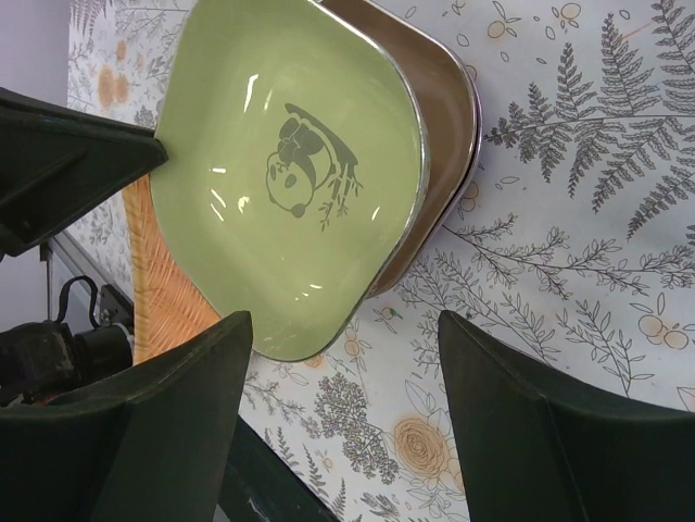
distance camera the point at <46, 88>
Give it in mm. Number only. 592
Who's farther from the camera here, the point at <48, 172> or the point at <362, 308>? point at <362, 308>
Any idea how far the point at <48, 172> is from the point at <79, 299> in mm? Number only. 487
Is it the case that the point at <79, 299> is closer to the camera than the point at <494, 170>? nope
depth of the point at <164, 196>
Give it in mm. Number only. 228
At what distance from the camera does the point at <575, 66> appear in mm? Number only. 192
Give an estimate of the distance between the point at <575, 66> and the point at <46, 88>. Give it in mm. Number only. 680
